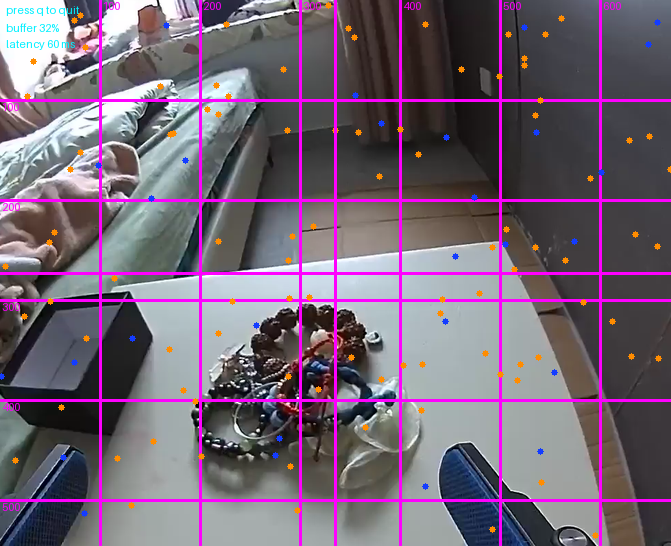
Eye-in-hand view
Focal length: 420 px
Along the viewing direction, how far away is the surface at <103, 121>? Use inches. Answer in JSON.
{"estimate_in": 33.5}
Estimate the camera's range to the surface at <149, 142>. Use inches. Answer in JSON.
{"estimate_in": 34.9}
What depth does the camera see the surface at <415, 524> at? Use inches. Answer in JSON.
{"estimate_in": 8.4}
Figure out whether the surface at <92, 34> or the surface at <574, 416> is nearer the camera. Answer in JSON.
{"estimate": "surface at <574, 416>"}
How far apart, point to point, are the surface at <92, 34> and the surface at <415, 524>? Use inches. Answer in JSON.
{"estimate_in": 113.9}
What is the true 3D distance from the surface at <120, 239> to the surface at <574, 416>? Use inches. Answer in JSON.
{"estimate_in": 23.1}
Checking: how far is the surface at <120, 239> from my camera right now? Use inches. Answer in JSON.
{"estimate_in": 21.9}
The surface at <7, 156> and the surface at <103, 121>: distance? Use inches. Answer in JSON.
{"estimate_in": 17.0}
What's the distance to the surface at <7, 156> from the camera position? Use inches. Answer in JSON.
{"estimate_in": 37.4}
